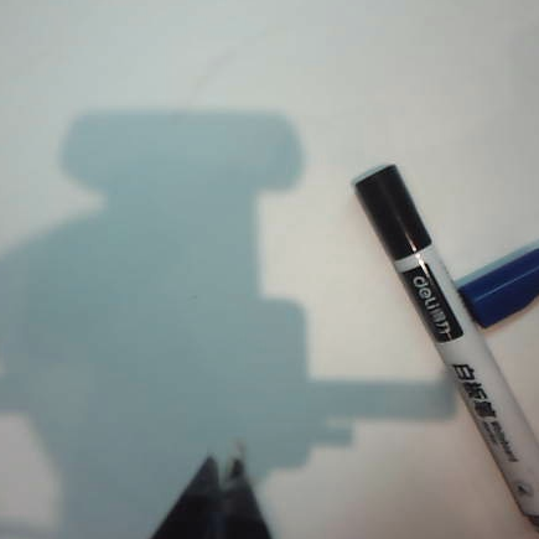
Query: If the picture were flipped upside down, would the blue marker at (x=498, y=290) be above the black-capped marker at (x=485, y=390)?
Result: no
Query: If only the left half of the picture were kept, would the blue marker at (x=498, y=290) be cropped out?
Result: yes
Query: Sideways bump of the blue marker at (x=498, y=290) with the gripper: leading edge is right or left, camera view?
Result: right
